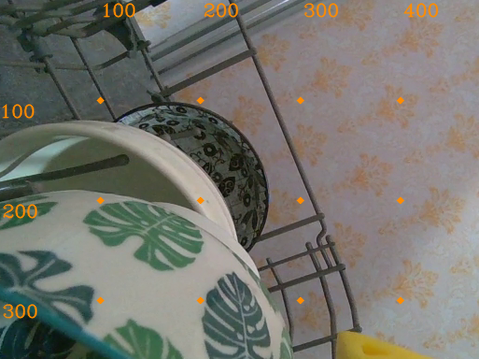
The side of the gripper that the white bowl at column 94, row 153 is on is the left.
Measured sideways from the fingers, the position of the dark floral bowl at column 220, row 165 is 2.1 in to the left.
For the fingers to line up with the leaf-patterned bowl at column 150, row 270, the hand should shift 1.0 in to the left.
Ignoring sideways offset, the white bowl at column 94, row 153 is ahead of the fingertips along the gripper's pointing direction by 2.5 in.
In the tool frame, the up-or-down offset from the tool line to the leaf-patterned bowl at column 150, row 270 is 1.4 in up.
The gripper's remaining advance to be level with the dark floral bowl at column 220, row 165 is 7.0 in.
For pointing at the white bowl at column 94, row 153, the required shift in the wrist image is up.
